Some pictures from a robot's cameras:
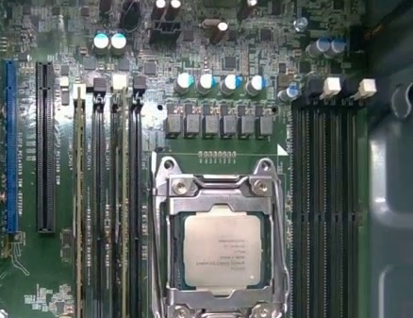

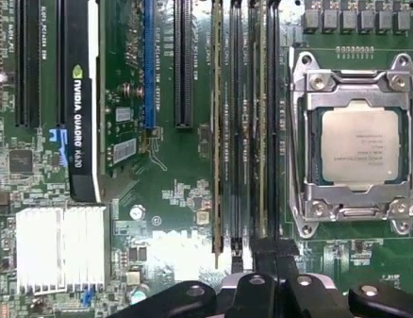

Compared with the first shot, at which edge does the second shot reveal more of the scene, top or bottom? Bottom
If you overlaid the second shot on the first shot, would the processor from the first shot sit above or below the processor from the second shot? Below
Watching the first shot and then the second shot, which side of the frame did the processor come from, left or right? Left
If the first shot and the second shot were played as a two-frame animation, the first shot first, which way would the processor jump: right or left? Right
